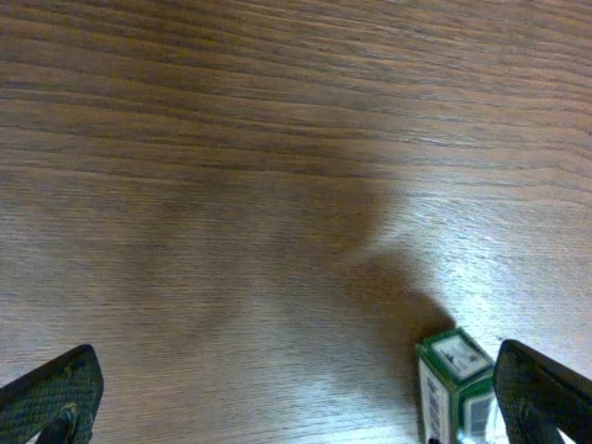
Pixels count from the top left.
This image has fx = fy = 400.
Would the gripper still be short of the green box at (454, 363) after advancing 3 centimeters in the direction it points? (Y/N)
Y
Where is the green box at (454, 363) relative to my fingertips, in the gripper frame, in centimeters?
right: 7.2 centimeters; down: 6.8 centimeters; forward: 6.7 centimeters
